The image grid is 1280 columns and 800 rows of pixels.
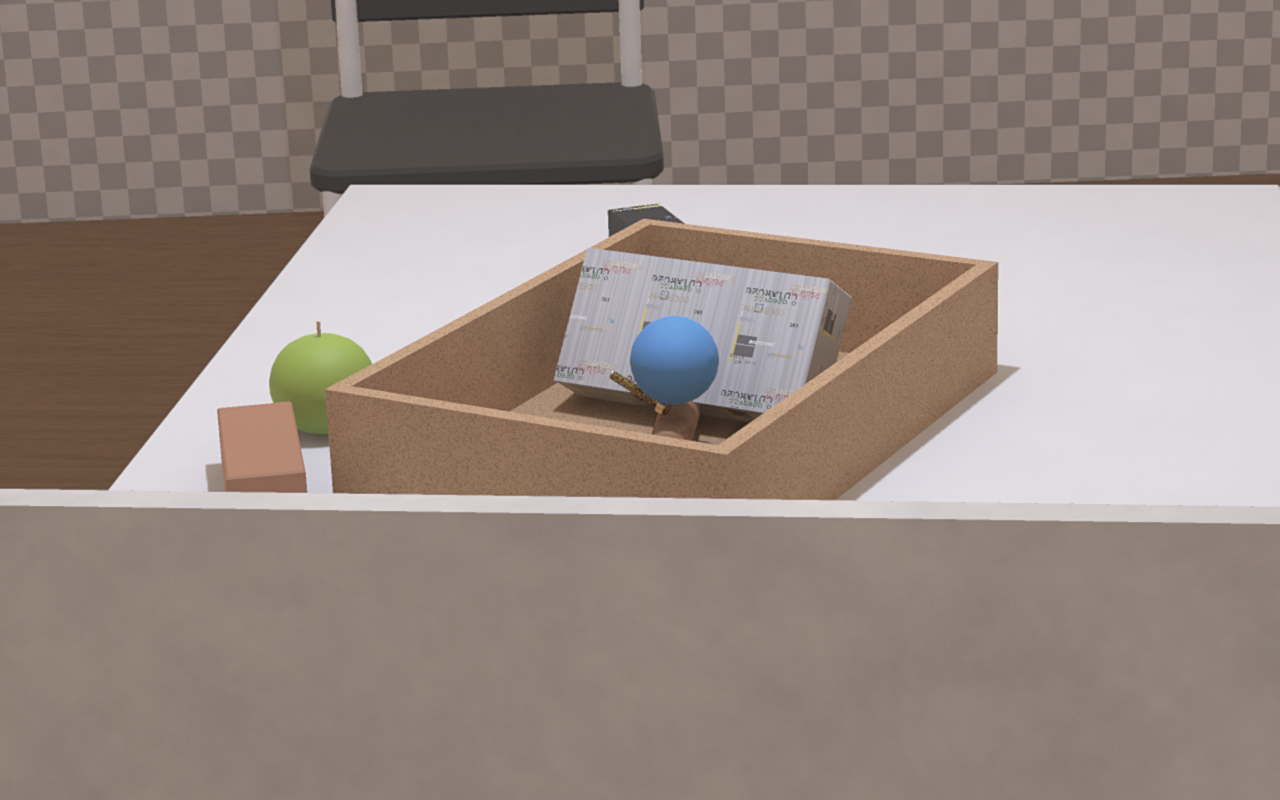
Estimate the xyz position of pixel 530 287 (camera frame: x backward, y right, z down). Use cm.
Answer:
(-183.7, -7.0, -7.1)

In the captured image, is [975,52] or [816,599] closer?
[816,599]

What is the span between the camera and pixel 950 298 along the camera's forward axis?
5.881ft

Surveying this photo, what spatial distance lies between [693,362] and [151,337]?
9.328 ft

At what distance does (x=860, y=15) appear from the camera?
4.990 m

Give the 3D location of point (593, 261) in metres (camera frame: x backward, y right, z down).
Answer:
(-1.832, -0.029, -0.088)

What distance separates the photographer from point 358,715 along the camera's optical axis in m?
1.322

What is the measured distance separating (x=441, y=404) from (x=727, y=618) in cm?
39.3

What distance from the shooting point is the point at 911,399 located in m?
1.759

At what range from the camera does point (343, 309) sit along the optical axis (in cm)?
205.4

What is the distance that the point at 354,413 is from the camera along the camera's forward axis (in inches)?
65.36

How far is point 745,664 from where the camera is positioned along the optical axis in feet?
4.232

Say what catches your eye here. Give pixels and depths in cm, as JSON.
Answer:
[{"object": "ball", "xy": [674, 360], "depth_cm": 170.4}, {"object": "block", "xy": [261, 449], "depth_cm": 168.6}]

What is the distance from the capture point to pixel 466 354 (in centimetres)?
177.6

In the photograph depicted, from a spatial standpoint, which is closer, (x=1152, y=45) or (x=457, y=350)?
(x=457, y=350)

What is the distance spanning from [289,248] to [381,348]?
2.938 metres

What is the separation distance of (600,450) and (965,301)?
33.5 centimetres

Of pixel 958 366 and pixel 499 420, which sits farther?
pixel 958 366
